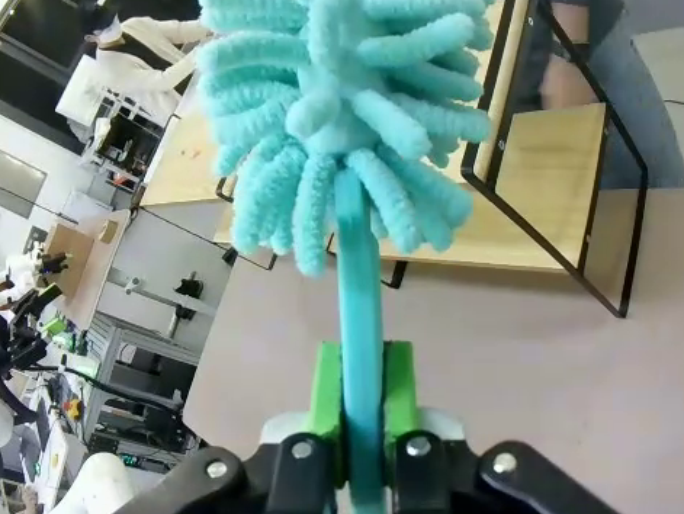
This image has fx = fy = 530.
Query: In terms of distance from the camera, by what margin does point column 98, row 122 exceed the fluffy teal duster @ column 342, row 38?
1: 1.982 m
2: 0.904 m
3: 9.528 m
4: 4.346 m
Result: 4
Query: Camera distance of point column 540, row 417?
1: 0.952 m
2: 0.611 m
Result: 2
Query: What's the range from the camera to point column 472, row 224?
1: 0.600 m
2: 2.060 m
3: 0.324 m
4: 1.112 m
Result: 1
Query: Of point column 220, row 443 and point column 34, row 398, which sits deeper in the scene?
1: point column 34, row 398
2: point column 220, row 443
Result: 1
